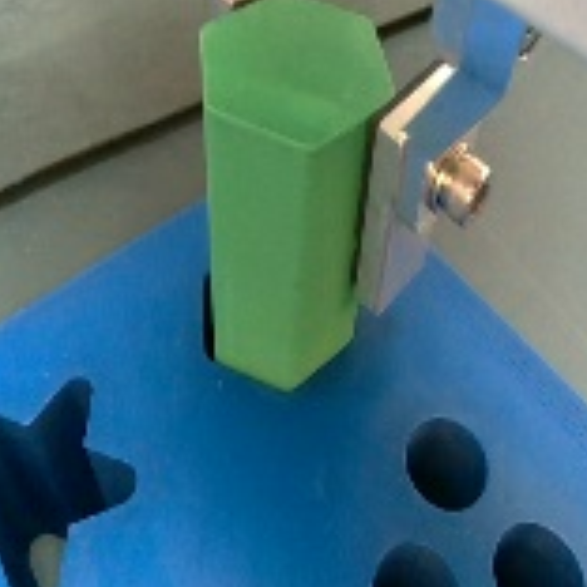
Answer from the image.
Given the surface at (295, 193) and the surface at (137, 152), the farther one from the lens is the surface at (137, 152).
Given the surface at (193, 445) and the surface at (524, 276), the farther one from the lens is the surface at (524, 276).
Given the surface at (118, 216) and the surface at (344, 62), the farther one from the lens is the surface at (118, 216).
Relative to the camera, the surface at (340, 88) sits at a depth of 12cm.
